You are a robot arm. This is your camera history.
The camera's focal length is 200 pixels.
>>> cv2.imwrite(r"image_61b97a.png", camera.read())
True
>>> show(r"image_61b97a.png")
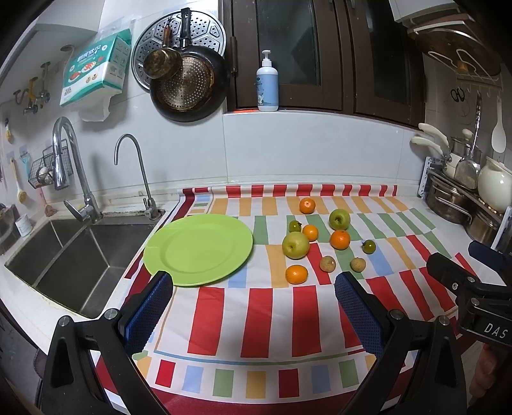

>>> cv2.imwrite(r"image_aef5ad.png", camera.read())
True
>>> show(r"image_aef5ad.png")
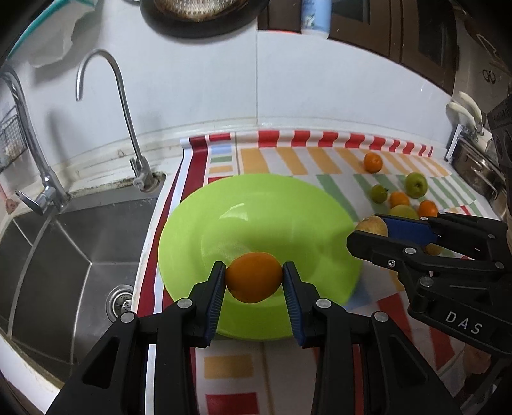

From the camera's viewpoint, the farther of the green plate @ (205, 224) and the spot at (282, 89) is the spot at (282, 89).
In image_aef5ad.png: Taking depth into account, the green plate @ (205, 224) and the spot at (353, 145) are 38.6 cm apart.
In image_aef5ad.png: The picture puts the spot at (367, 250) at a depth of 11.1 cm.
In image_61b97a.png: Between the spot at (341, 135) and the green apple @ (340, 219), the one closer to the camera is the green apple @ (340, 219).
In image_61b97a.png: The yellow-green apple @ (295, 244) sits 33.0 cm from the camera.
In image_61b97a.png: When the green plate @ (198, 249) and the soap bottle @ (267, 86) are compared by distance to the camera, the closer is the green plate.
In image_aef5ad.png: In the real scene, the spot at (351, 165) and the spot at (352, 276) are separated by 25.9 cm, point to point.
